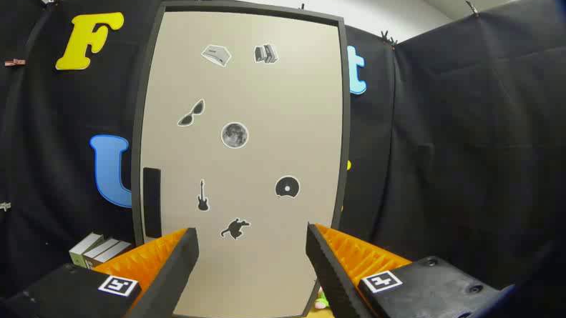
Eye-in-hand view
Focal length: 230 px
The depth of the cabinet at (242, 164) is 0.385 m.
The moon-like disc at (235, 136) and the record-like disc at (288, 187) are 0.136 m apart.
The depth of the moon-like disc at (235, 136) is 0.378 m.
